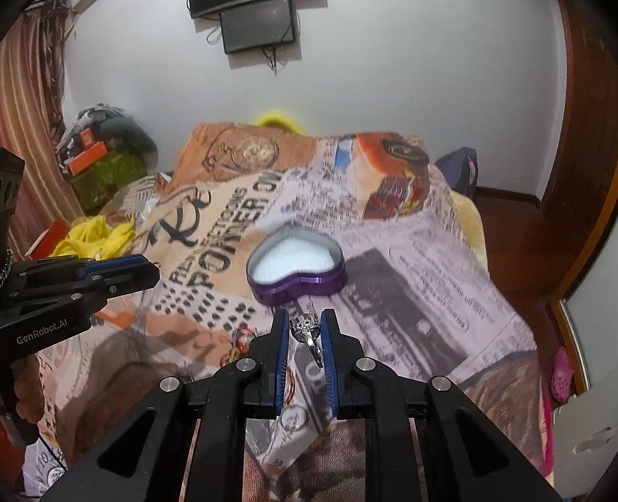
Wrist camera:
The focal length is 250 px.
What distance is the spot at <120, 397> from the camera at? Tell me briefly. Approximately 0.14 m.
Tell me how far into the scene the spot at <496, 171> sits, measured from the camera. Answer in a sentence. The spot at <496, 171> sits about 1.31 m away.
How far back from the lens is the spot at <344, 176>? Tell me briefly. Estimated at 0.56 m.
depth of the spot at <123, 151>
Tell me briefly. 1.22 m.
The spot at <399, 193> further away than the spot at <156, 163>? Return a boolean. false
